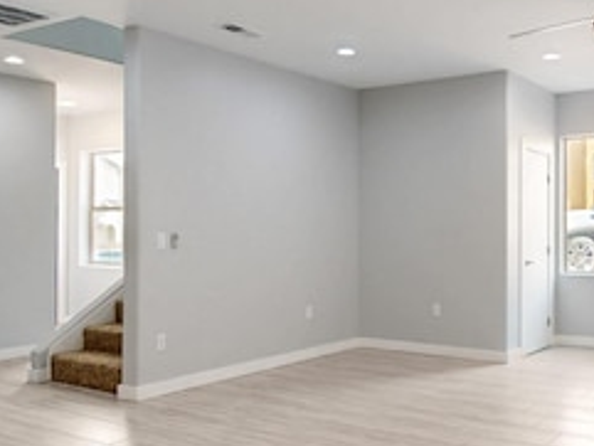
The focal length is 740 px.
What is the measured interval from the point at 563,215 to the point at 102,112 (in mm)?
5913

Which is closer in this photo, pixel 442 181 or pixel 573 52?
pixel 573 52

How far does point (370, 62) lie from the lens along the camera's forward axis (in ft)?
22.2

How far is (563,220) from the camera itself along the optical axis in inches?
329

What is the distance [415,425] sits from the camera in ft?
16.0

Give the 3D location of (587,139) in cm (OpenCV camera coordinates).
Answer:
(322, -93, 825)

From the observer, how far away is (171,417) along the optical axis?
5027 mm

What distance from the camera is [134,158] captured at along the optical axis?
5.55 metres

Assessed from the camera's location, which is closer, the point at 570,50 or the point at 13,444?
the point at 13,444

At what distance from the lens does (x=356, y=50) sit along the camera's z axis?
6282 mm

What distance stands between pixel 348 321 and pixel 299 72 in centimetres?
267

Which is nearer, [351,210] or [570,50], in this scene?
[570,50]

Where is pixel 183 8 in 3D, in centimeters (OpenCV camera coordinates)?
(-78, -148, 510)

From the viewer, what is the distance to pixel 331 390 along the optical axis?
5.88 meters

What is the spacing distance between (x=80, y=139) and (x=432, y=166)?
5083 millimetres

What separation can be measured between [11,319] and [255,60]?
349cm

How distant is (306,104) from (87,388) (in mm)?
3371

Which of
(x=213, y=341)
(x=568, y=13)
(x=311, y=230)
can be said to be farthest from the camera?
(x=311, y=230)

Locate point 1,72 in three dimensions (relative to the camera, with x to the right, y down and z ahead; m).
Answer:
(-2.87, -1.46, 7.16)

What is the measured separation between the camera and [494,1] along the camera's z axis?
193 inches

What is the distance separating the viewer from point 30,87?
746 cm

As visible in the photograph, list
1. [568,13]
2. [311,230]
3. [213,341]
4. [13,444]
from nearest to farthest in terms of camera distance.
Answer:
1. [13,444]
2. [568,13]
3. [213,341]
4. [311,230]

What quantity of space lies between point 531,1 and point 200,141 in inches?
108
